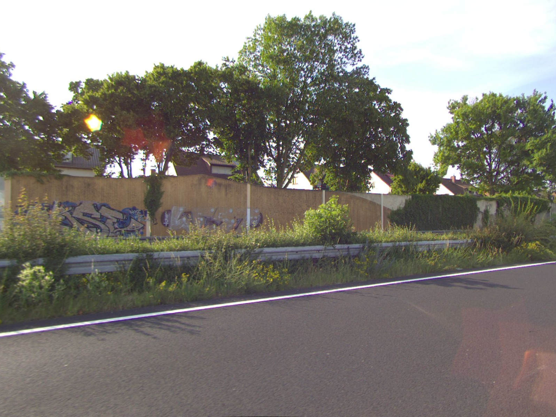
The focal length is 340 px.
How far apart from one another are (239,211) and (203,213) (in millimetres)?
2341

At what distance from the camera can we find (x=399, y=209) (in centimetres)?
2873

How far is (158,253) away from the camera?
6.40 metres

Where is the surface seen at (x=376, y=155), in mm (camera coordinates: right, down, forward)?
(8938, -4630, 31490)

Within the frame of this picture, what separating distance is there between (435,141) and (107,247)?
49.9m

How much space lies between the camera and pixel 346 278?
7783mm

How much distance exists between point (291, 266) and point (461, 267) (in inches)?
192

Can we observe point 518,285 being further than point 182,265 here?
Yes

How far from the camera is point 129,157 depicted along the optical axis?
21.1 metres

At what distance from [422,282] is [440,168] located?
46.1m

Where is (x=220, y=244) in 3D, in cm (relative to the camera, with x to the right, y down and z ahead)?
(-120, 71, 702)

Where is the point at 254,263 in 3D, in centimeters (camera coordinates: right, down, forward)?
(-52, 114, 736)

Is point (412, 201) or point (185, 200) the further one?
point (412, 201)

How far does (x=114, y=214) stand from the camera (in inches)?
670

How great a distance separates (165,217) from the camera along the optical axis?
18.4 metres

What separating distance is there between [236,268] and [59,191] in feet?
42.5

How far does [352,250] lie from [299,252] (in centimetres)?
171

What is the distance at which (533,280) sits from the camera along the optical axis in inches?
307

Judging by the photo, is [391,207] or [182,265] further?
[391,207]

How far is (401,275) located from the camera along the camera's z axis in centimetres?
793

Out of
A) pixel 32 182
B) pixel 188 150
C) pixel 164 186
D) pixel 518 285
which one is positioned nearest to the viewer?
pixel 518 285

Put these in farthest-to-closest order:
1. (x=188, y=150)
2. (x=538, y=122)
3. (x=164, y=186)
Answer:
(x=538, y=122)
(x=188, y=150)
(x=164, y=186)

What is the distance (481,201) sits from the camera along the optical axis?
118 feet
